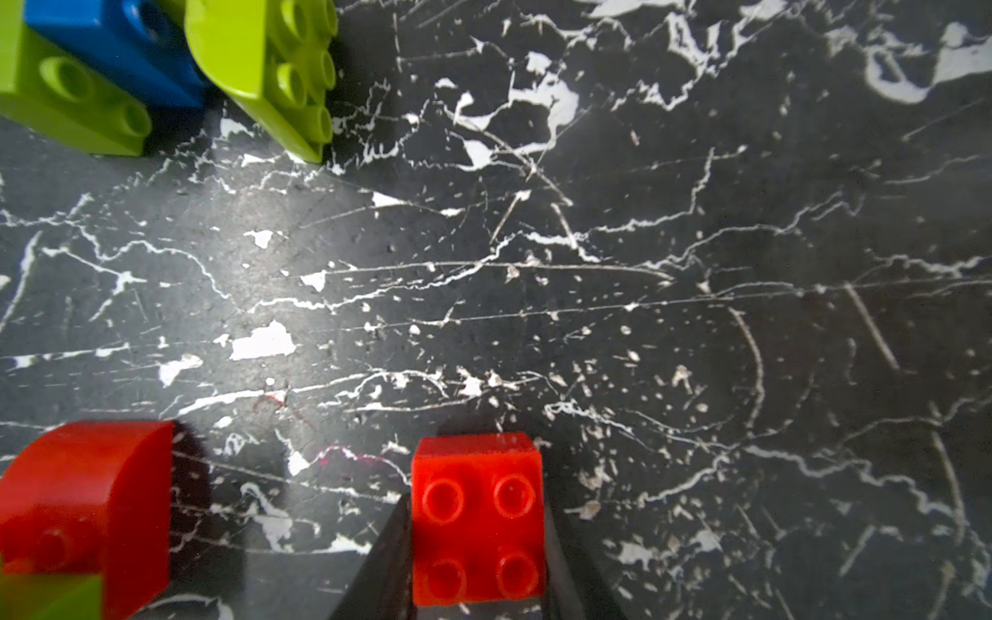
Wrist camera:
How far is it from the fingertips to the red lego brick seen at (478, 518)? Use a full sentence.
The straight-line distance between the gripper tips and the red lego brick seen at (478, 518) is 0.5 inches.
